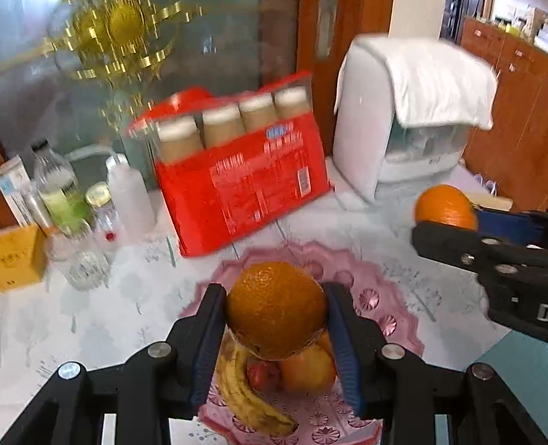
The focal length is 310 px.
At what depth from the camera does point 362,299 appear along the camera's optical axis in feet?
1.254

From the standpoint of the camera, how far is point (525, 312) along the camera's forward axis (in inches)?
2.75

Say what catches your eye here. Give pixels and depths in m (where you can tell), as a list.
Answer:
- small red fruit (264, 375): 0.288 m
- pink plate (378, 311): 0.365 m
- glass (82, 263)
- yellow box (5, 259)
- cloth (402, 121): 0.380 m
- yellow-orange fruit (309, 368): 0.292 m

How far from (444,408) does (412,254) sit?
461 millimetres

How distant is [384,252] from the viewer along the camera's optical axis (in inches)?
19.14

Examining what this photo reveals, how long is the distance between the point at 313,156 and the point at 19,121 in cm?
54.7

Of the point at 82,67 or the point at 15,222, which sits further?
the point at 15,222

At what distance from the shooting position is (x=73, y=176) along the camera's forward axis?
0.435m

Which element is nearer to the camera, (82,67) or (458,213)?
(458,213)

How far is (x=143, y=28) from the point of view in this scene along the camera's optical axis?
0.387m

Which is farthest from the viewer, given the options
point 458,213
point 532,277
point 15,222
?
point 15,222

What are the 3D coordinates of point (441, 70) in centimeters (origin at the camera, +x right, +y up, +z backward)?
(26.7, 23.9, -39.4)

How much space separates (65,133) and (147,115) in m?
0.229

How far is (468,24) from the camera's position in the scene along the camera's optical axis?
4.782ft

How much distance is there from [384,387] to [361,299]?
331 mm

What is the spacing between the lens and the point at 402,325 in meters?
0.334

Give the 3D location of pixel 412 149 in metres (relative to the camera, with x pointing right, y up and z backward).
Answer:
(0.238, 0.124, -0.481)

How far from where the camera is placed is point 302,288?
0.110m
